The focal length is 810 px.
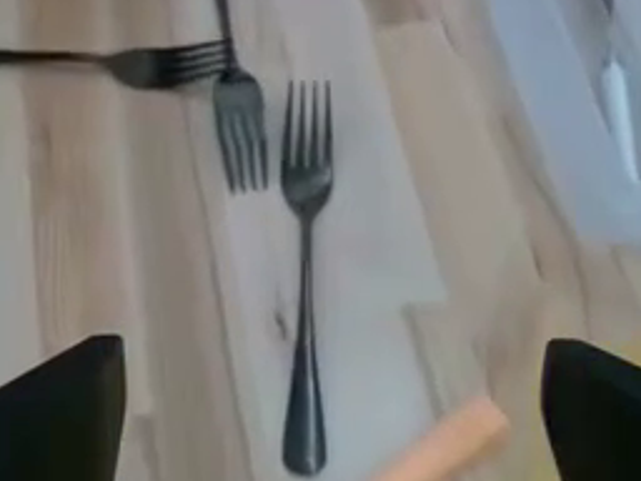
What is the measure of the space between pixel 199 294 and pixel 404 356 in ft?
0.300

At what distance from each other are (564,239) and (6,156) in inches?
10.23

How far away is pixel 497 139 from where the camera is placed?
39.2 centimetres

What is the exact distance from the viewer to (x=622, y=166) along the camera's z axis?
1.075ft

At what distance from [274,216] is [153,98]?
8.6 centimetres

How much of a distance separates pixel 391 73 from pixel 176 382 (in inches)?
7.25

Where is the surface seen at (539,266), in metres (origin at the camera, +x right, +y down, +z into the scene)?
(0.096, 0.012, 0.366)

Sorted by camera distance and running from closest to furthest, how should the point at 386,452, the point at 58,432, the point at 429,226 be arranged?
the point at 58,432
the point at 386,452
the point at 429,226

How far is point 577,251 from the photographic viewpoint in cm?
37.0

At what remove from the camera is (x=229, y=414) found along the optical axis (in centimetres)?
32.8

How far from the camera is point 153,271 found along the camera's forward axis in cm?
35.1

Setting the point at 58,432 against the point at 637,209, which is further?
the point at 637,209

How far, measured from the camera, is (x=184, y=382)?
333 millimetres

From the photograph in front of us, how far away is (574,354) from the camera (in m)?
0.101

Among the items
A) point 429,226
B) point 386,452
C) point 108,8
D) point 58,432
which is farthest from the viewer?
point 108,8

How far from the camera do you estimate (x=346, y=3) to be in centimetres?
41.9

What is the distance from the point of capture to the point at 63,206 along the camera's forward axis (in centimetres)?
36.0

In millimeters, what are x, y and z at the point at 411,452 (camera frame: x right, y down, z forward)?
(35, 83, 322)

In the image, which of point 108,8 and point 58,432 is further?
point 108,8

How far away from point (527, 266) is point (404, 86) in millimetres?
106

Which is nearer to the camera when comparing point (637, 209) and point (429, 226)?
point (637, 209)

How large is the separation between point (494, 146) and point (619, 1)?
0.376 feet

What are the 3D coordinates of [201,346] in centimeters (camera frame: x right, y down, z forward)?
(-5.1, 4.5, 33.9)
